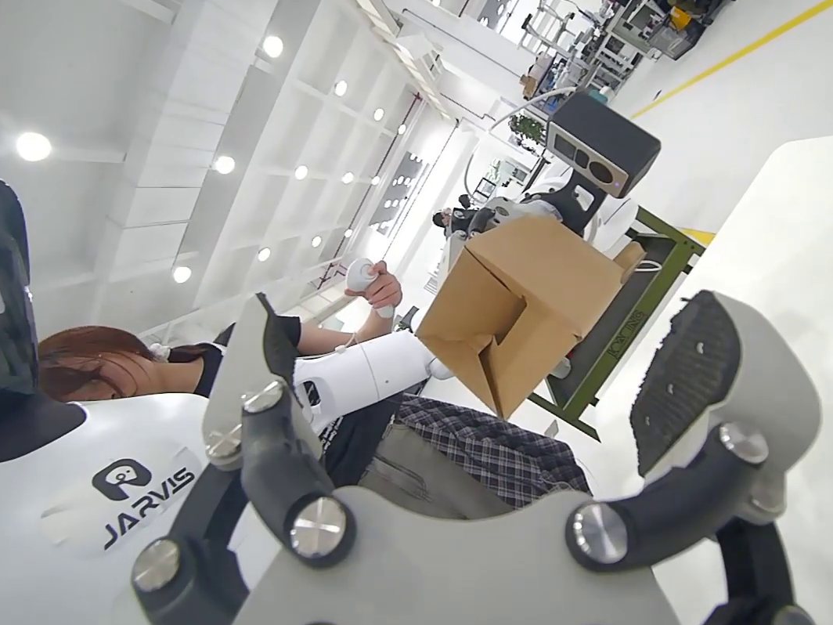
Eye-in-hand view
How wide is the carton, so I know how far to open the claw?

7.6 centimeters

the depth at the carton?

19.1 centimeters

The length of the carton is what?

12.5 centimeters

